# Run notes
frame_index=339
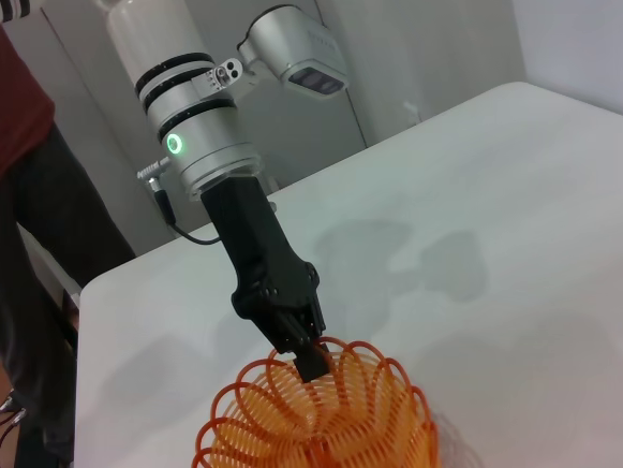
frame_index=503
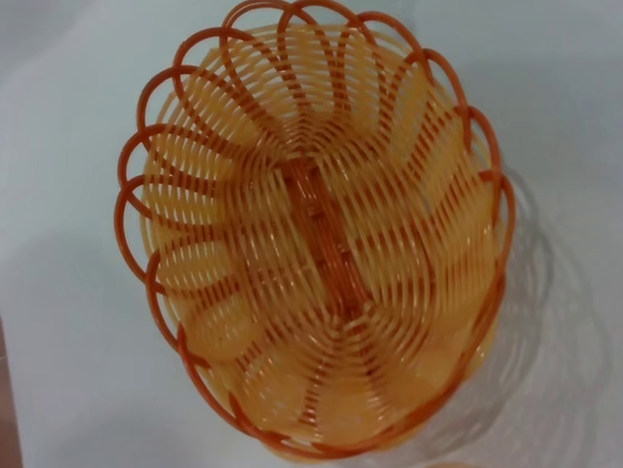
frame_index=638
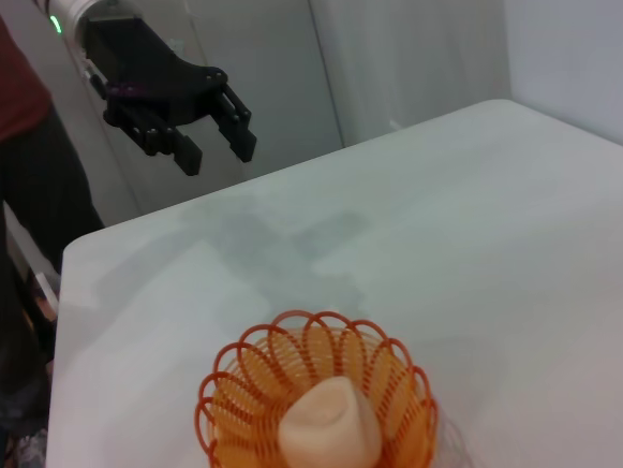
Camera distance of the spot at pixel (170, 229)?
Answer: roughly 76.7 cm
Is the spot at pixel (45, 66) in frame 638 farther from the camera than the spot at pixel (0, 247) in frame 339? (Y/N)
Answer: Y
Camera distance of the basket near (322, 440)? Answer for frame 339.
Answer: roughly 42.0 cm
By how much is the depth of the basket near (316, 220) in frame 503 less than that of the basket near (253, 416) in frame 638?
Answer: 15.6 cm
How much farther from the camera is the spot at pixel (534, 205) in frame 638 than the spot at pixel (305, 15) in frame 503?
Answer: 36.5 cm
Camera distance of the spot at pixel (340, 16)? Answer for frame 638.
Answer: roughly 193.7 cm
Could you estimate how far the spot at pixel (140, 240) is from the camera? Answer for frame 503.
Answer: roughly 31.1 cm
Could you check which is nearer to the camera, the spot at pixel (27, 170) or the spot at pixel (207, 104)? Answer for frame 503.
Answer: the spot at pixel (207, 104)
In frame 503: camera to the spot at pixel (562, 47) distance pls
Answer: roughly 30.1 cm
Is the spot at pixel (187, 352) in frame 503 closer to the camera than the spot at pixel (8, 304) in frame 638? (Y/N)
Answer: Y
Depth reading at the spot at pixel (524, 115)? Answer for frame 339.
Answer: roughly 76.8 cm
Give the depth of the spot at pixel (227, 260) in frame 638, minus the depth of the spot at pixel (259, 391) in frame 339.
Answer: 24.2 cm
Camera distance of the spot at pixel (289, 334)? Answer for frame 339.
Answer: roughly 41.4 cm
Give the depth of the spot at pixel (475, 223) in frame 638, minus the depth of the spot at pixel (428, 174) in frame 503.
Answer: 37.7 cm
